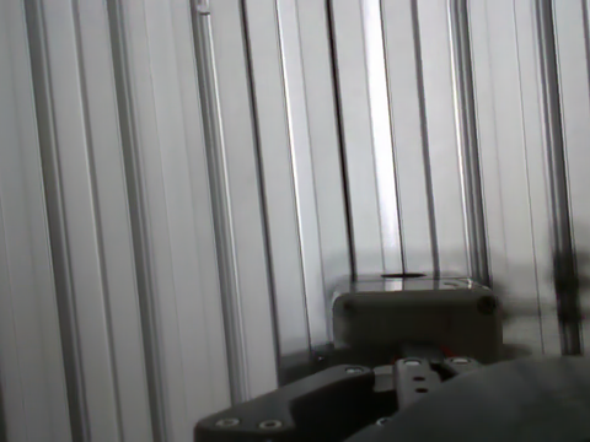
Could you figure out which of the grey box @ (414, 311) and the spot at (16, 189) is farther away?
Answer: the spot at (16, 189)
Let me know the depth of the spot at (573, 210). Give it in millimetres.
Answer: 288 mm
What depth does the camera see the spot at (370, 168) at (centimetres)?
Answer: 29.5 cm
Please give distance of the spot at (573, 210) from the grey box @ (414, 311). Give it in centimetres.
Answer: 12.1 cm
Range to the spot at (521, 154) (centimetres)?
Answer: 28.9 cm
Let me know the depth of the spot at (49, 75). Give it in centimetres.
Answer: 30.5 cm
